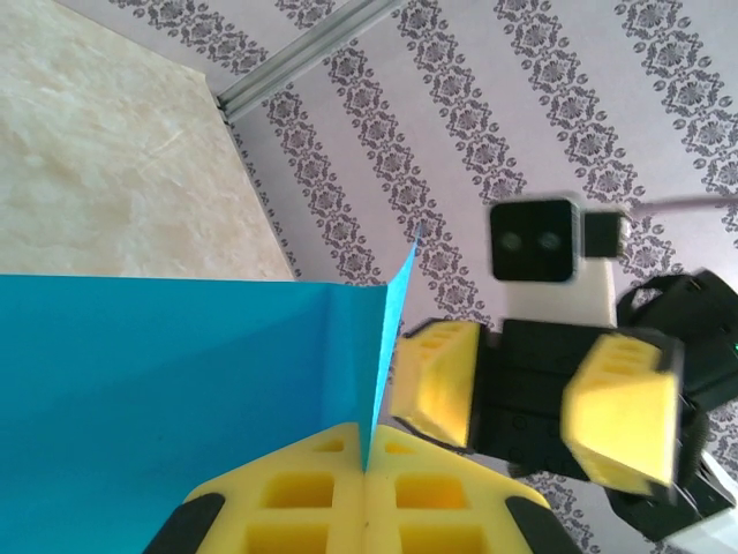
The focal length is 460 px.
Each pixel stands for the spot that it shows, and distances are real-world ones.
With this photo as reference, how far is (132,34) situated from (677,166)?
0.751 m

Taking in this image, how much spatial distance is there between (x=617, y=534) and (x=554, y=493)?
0.338 feet

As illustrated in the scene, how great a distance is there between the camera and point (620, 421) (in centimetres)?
12.3

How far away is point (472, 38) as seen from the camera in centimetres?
68.3

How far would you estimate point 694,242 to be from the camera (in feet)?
2.041

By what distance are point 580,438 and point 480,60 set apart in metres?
0.686

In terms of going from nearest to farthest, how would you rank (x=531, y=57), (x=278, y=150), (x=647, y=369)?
(x=647, y=369) → (x=531, y=57) → (x=278, y=150)

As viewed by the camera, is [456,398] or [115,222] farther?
[115,222]

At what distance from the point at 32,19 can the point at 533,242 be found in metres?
0.537

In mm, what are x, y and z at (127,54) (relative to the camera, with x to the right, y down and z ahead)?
(-297, -286, 569)

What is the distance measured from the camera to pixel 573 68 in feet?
2.115

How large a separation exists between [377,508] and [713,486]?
1.059 ft

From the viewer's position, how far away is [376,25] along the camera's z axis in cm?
72.5

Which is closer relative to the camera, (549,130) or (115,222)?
(115,222)

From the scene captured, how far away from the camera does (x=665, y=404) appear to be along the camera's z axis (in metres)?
0.125

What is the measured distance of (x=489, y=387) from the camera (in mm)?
208

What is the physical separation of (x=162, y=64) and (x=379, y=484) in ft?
2.345

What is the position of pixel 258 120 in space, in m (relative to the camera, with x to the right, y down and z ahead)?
(-0.183, -0.285, 0.805)

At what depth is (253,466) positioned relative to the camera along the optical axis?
0.071m

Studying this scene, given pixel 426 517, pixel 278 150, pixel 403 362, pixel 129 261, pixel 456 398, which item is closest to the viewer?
pixel 426 517

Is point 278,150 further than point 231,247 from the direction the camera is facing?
Yes

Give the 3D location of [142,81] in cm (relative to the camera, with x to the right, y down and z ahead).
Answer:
(-28.0, -25.5, 57.5)

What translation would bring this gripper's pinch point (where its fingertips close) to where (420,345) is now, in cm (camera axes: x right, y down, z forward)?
(2.1, -1.0, 7.8)

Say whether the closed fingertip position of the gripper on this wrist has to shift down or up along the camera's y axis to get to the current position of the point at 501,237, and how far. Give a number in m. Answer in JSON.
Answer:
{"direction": "up", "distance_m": 0.055}

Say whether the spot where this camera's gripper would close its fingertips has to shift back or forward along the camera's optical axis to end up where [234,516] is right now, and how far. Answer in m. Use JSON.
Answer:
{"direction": "back", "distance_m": 0.035}

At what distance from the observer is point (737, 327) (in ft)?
0.730

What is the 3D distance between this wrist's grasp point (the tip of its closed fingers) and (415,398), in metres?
0.068
